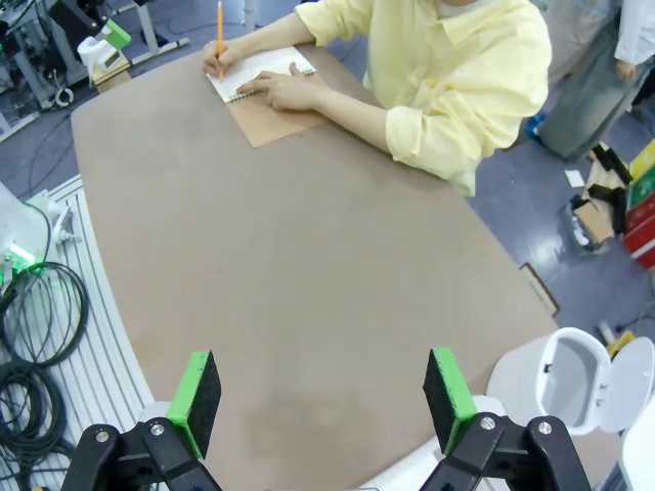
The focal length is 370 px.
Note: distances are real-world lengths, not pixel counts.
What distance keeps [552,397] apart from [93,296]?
854 millimetres

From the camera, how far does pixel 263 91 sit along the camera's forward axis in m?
0.702

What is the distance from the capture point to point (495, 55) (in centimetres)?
51.8

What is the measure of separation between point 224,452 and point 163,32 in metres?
2.823

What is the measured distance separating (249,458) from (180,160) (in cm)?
50.2

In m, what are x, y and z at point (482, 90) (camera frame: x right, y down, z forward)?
(0.259, -0.273, 0.544)

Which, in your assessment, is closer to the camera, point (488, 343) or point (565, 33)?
point (488, 343)

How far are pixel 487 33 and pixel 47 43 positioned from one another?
2.285 meters

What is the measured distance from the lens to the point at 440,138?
574 millimetres

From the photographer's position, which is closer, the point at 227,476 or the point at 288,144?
the point at 227,476

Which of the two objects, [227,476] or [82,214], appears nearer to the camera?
[227,476]

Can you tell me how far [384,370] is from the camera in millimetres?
498

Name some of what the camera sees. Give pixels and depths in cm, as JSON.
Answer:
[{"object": "small white bin", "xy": [568, 384], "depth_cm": 45.8}]

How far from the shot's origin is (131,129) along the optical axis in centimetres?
64.4

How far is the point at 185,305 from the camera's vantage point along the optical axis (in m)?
0.513

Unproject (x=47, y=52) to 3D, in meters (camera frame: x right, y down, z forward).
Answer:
(-1.650, -1.187, 1.504)

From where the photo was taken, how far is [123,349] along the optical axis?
1.981ft

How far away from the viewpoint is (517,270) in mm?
579
